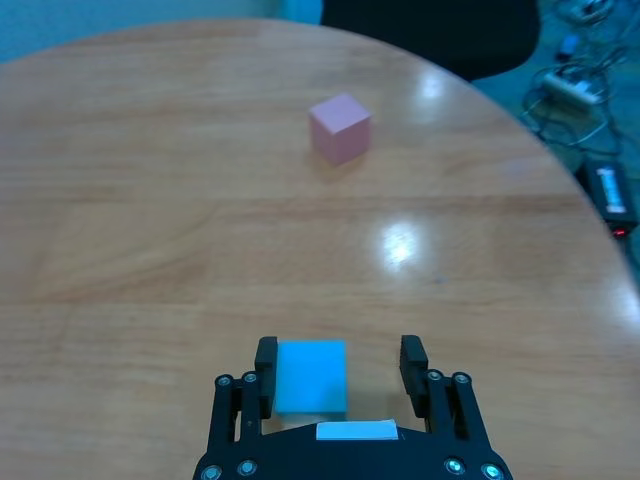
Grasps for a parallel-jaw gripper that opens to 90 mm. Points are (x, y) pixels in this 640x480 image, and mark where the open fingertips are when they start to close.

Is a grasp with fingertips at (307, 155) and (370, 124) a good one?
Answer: Yes

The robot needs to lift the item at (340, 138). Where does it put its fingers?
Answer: [[298, 165], [378, 115]]

